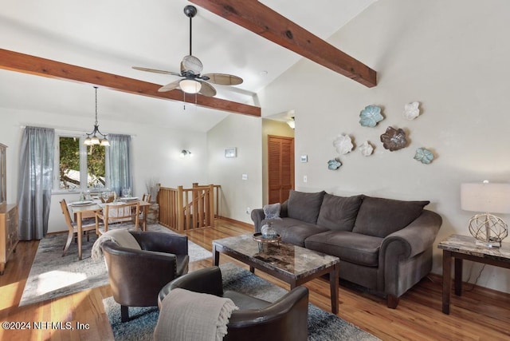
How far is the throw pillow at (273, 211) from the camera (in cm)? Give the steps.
Endpoints: (262, 208), (280, 208)
Physical size: about 28.9 cm
Apparent size = 280 - 262 = 18 px
Focal length: about 250 px
Depth = focal length * physical size / apparent size = 250 * 28.9 / 18 = 401.4 cm
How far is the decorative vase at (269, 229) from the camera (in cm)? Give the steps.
Endpoints: (260, 232), (276, 232)
Physical size: about 16.8 cm
Apparent size = 276 - 260 = 16 px
Depth = focal length * physical size / apparent size = 250 * 16.8 / 16 = 262.5 cm
